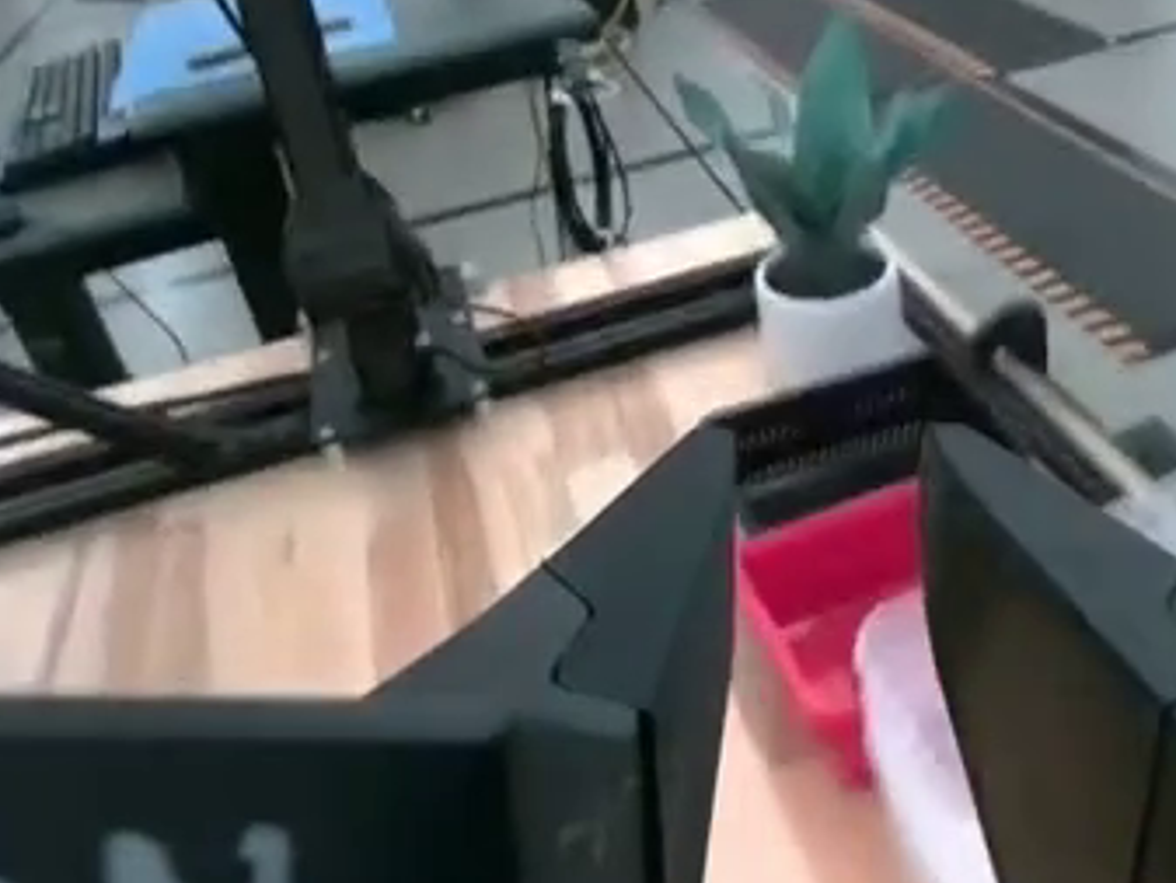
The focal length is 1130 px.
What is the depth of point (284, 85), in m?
0.70
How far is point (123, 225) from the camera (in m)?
1.19
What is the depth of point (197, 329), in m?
1.26
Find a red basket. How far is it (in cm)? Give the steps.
Position in the image: (832, 560)
Edges: (825, 511), (837, 776)
Span in the image = √((837 - 825)² + (776 - 511)²) = 265 px
True span ≈ 12.8 cm
Distance = focal length · true span / span in the image = 1130 · 12.8 / 265 = 54.6 cm
